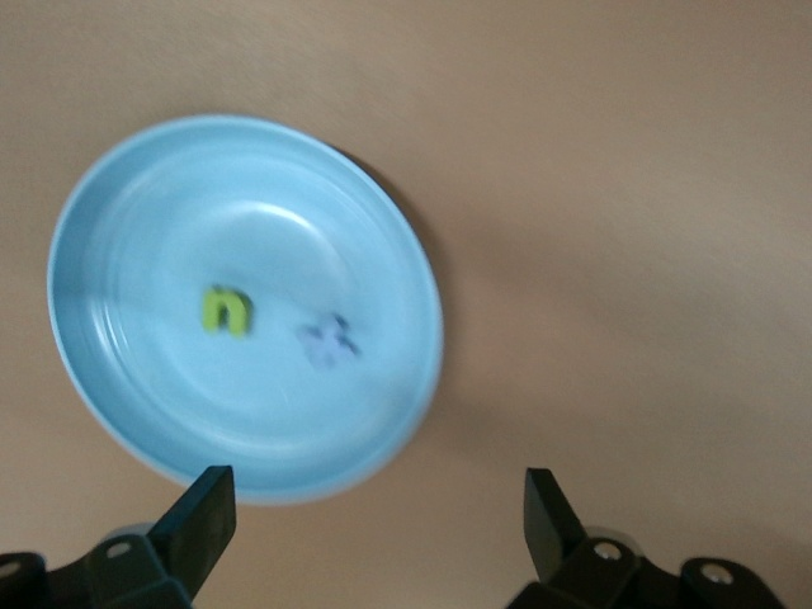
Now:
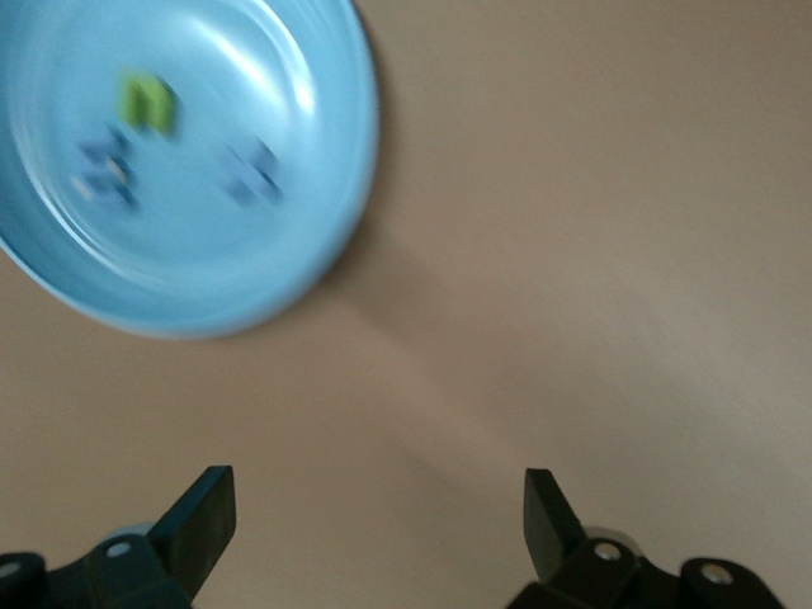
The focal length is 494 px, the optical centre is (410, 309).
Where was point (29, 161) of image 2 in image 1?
[148, 384]
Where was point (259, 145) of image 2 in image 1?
[337, 320]
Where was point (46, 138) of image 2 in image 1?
[155, 362]
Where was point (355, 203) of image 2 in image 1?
[440, 360]
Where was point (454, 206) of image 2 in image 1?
[521, 324]
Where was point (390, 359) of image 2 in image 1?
[496, 461]
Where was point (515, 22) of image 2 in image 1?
[536, 156]
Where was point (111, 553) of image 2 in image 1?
on the gripper
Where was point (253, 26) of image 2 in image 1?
[303, 225]
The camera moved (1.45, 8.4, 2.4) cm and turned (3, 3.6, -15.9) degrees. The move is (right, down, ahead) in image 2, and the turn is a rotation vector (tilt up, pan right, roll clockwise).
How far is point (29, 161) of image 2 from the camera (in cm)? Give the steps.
In image 1: (148, 384)
Lens distortion: small
Without the rotation = (148, 384) rotated by (-3, -3.6, 15.9) degrees = (91, 331)
Shift in y = 331 - 161 = 170 px
Pixels from centre = 331 - 309 = 22 px
Depth = (focal length * move down - pixels from centre * move ahead) / shift = (494 * 8.4 - 22 * 2.4) / 170 = (4149.6 - 52.8) / 170 = 4096.8 / 170 = 24.1 cm
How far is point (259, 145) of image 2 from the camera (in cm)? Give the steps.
In image 1: (337, 320)
Lens distortion: small
Without the rotation = (337, 320) rotated by (-3, -3.6, 15.9) degrees = (301, 321)
Shift in y = 321 - 145 = 176 px
Pixels from centre = 321 - 309 = 12 px
Depth = (focal length * move down - pixels from centre * move ahead) / shift = (494 * 8.4 - 12 * 2.4) / 176 = (4149.6 - 28.8) / 176 = 4120.8 / 176 = 23.4 cm
